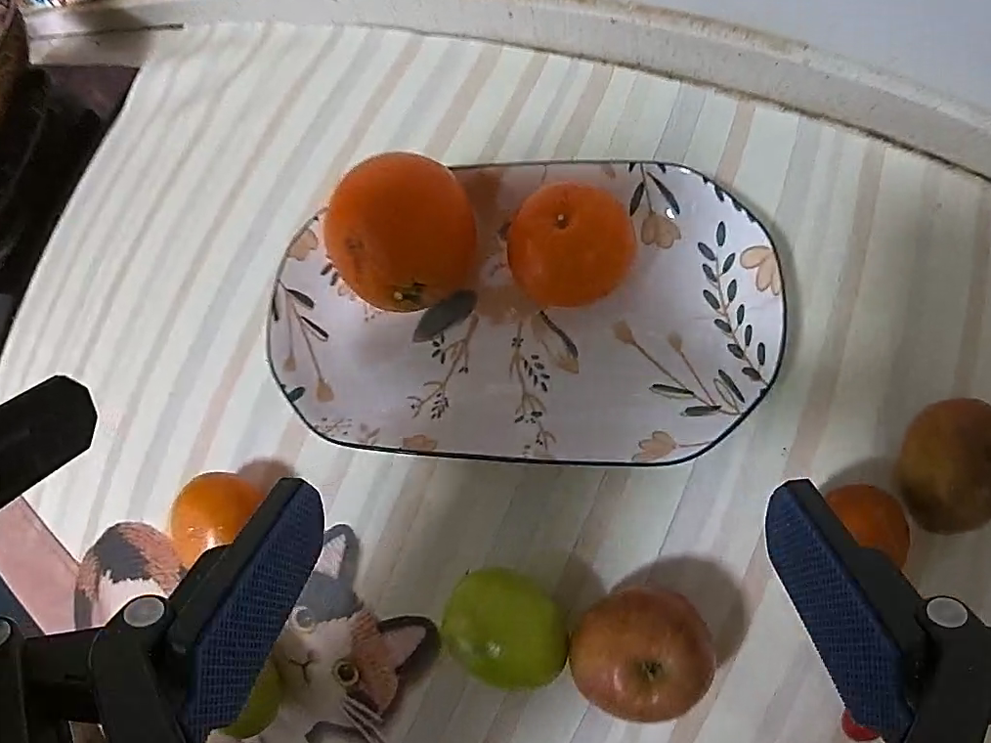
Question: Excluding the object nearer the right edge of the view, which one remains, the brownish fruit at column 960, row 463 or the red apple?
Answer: The red apple

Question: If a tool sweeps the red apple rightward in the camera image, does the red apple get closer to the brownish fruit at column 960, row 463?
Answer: Yes

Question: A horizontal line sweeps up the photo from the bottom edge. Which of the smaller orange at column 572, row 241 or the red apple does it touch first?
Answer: The red apple

